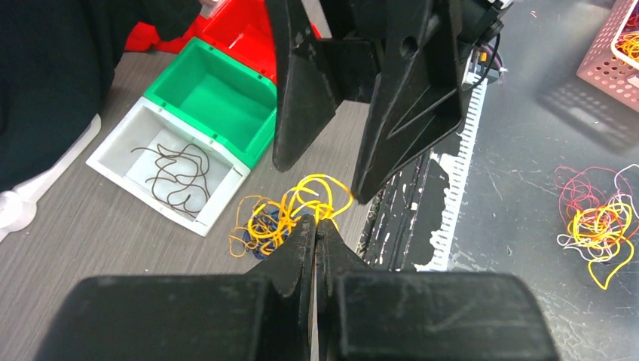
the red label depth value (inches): Not in the image
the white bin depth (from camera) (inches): 18
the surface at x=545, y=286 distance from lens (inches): 20
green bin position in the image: x=249, y=143
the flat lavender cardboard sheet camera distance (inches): Not in the image
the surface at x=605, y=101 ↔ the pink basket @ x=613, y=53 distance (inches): 4
